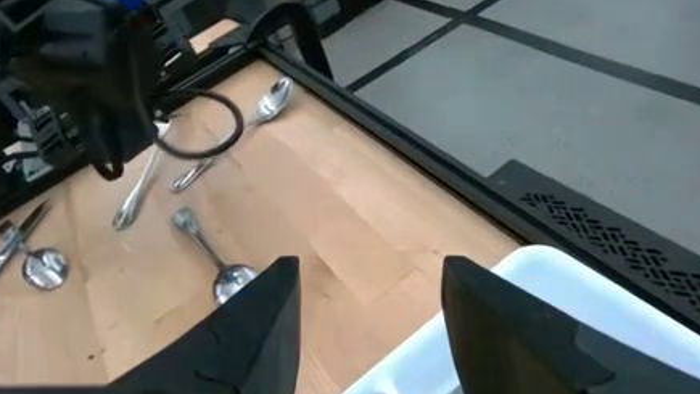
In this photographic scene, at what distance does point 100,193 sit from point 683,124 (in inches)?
60.29

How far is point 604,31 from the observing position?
189.7cm

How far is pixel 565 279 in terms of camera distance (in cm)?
29.4

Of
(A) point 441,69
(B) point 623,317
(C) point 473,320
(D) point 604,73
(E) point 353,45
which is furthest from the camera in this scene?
(E) point 353,45

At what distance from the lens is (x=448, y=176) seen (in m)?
0.423

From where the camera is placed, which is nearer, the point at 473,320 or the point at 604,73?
the point at 473,320

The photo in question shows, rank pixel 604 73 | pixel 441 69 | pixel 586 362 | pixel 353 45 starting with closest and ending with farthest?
pixel 586 362 → pixel 604 73 → pixel 441 69 → pixel 353 45

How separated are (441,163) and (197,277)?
229mm

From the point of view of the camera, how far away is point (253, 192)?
0.500 metres

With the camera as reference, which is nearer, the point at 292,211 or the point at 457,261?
the point at 457,261

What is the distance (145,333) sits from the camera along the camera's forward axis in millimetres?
416

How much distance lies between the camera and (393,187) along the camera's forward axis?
17.55 inches

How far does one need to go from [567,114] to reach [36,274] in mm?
1554

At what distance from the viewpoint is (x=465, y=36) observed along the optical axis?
7.042 feet

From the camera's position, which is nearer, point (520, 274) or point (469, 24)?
point (520, 274)

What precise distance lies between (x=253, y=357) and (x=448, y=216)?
350mm

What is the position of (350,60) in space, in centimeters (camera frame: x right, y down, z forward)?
(-0.3, -60.7, 229.7)

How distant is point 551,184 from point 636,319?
511 millimetres

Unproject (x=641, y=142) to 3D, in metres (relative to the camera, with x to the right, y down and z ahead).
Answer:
(0.814, -0.155, 1.493)

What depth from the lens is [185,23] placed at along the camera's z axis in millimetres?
2228

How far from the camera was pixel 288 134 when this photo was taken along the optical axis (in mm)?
551

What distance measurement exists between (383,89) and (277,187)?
1.624m

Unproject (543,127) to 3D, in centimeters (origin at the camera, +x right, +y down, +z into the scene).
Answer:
(59.7, -21.6, 164.4)
